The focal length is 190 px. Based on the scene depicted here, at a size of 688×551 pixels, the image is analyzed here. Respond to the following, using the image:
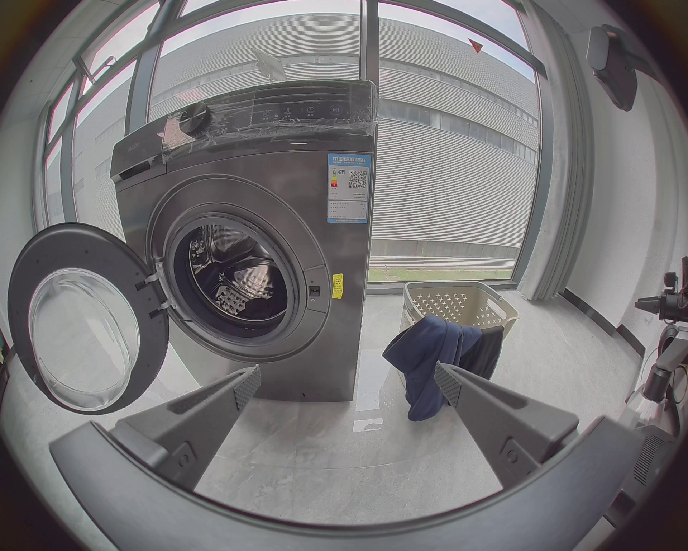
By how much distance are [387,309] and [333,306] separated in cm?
77.2

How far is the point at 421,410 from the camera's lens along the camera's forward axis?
45.2 cm

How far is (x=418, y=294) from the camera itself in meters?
0.66

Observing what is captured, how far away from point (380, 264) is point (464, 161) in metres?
0.89

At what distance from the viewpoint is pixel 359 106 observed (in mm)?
217

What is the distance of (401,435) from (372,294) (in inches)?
33.11

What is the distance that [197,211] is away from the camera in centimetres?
28.5

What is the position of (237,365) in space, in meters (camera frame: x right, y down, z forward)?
(-0.309, 0.263, 0.462)

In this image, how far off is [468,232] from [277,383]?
1.43 m

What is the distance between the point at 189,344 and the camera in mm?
433

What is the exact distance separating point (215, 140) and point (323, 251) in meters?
0.27

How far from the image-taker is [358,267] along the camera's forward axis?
340mm

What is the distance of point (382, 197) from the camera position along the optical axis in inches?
40.54

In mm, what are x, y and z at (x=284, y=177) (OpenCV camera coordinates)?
(-93, -153, 265)

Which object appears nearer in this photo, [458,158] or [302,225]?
[302,225]

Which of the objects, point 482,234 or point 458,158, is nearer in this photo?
point 458,158

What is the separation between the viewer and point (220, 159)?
240 mm

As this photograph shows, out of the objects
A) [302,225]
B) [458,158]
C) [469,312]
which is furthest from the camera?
[458,158]

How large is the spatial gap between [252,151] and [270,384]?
59.9 cm

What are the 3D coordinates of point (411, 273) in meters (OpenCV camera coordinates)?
(0.478, -0.013, 1.266)

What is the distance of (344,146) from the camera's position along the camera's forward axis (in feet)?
0.81

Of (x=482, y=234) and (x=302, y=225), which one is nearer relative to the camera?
(x=302, y=225)

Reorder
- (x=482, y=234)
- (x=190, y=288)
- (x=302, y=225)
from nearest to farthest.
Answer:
1. (x=302, y=225)
2. (x=190, y=288)
3. (x=482, y=234)
